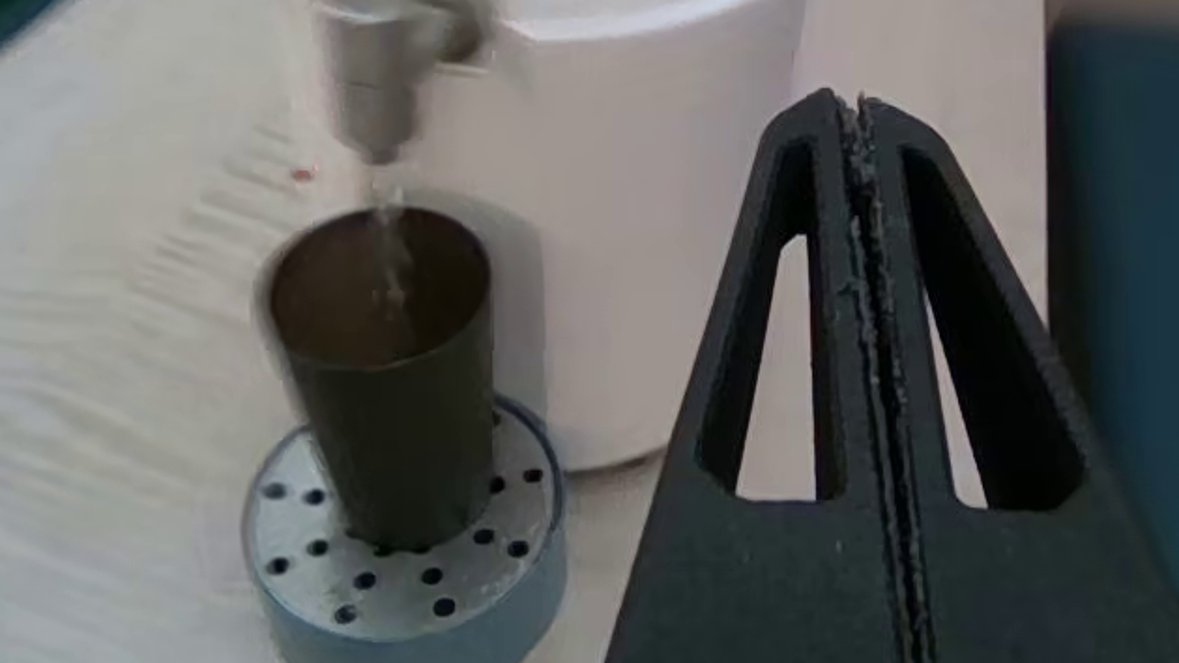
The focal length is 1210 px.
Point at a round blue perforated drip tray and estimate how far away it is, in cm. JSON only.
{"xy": [397, 602], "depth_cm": 43.4}
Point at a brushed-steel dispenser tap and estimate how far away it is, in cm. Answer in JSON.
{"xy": [388, 45], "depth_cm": 33.9}
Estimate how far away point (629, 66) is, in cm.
40.2
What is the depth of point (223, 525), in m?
0.50
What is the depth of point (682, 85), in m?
0.41
